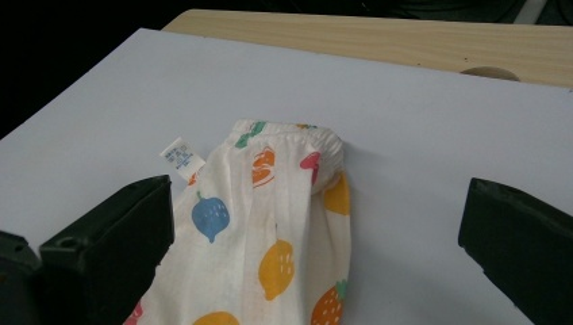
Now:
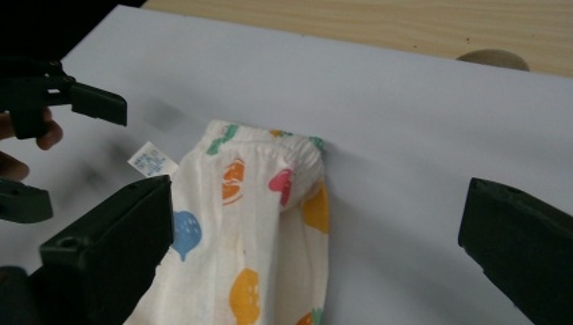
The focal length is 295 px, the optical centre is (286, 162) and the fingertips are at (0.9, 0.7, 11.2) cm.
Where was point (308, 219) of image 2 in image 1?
[329, 205]
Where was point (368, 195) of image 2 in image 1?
[383, 185]
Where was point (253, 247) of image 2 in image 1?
[285, 219]
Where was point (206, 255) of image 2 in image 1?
[233, 236]
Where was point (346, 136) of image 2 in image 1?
[361, 136]
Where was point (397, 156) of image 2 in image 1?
[408, 152]
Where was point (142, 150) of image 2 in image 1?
[173, 145]
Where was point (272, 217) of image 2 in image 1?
[304, 191]
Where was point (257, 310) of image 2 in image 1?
[288, 278]
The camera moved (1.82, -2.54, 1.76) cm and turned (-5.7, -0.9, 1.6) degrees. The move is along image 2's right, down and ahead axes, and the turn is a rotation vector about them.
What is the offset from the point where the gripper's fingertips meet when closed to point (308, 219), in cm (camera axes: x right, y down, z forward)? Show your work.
Match in image 1: (329, 205)
Lens distortion: small
Without the rotation = (329, 205) rotated by (5.7, 0.9, -1.6) degrees = (334, 174)
Shift in y = 174 - 219 = -45 px
Pixels from centre = 174 - 162 = 12 px
Depth = (focal length * move down - pixels from centre * move ahead) / shift = (295 * (-2.54) - 12 * 1.76) / (-45) = (-749.3 - 21.12) / (-45) = -770.42 / (-45) = 17.1 cm
Right of the camera = (x - centre x) * depth / focal length = (308 - 286) * 17.1 / 295 = 1.3 cm
Down from the camera = (y - centre y) * depth / focal length = (219 - 162) * 17.1 / 295 = 3.3 cm
Offset = (right, down, depth) - fingertips = (1.3, 3.3, 17.1) - (0.9, 0.7, 11.2) = (0.4, 2.6, 5.9) cm
Between the fingers? no
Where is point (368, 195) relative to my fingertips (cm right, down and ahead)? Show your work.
Match in image 1: (383, 185)
Lens distortion: small
Without the rotation = (383, 185) rotated by (5.7, 0.9, -1.6) degrees = (388, 153)
Shift in y = 153 - 195 = -42 px
Pixels from centre = 153 - 162 = -9 px
Depth = (focal length * move down - pixels from centre * move ahead) / shift = (295 * (-2.54) - (-9) * 1.76) / (-42) = (-749.3 - (-15.84)) / (-42) = -733.46 / (-42) = 17.5 cm
Right of the camera = (x - centre x) * depth / focal length = (368 - 286) * 17.5 / 295 = 4.9 cm
Down from the camera = (y - centre y) * depth / focal length = (195 - 162) * 17.5 / 295 = 2.0 cm
Offset = (right, down, depth) - fingertips = (4.9, 2.0, 17.5) - (0.9, 0.7, 11.2) = (4.0, 1.3, 6.3) cm
Between the fingers? no
